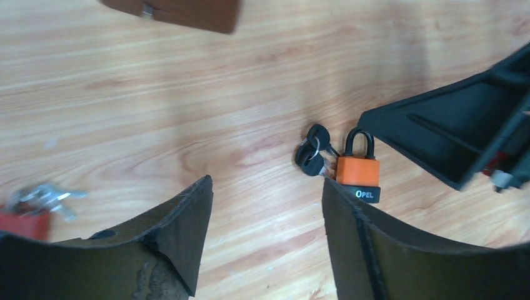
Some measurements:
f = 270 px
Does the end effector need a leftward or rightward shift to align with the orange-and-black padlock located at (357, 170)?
right
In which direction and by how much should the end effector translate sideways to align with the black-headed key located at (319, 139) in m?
right by 0.046
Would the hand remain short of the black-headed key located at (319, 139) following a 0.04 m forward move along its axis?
yep
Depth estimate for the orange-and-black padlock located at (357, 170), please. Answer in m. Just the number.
0.252
